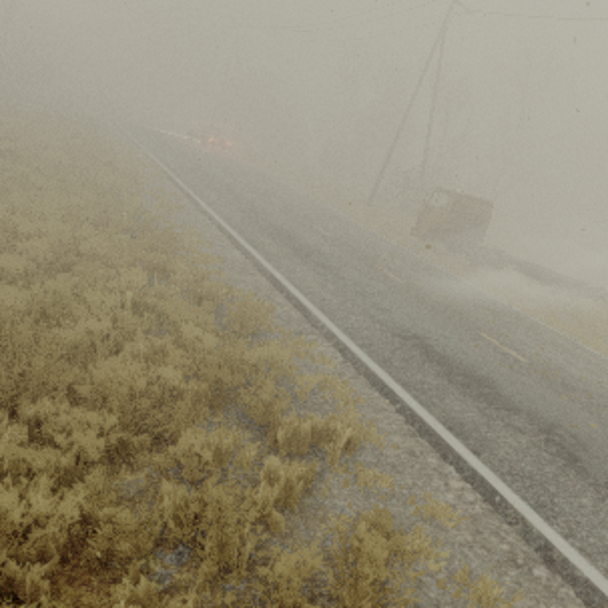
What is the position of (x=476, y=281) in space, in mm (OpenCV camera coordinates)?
(5897, -748, 21204)

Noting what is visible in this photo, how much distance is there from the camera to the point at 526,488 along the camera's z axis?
7.15 m

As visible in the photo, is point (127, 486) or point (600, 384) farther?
point (600, 384)

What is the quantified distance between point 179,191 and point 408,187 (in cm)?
1648

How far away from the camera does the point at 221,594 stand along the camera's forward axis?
4922 millimetres

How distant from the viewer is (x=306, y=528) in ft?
19.2

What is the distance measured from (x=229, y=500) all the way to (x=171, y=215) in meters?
14.8

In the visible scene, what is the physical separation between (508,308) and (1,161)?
14.2 m

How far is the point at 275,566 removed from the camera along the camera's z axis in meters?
4.67

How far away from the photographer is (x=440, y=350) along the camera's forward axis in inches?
450

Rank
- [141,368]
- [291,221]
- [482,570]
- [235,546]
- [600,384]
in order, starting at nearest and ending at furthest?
[235,546]
[482,570]
[141,368]
[600,384]
[291,221]

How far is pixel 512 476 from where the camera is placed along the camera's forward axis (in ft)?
24.2

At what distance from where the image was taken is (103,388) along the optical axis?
20.9ft

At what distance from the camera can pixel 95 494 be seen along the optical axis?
6.00 metres

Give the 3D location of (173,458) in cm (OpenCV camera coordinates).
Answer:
(-122, 149, 639)

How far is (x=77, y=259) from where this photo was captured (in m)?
11.7

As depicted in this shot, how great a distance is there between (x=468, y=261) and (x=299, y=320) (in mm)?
13075

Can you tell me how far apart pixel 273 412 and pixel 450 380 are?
3903 mm

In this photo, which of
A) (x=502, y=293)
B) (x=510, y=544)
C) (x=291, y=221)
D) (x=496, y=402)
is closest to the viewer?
(x=510, y=544)

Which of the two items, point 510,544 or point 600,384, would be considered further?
point 600,384

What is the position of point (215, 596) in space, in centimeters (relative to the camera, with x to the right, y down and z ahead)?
(-63, 218, 490)

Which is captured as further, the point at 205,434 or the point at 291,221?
the point at 291,221
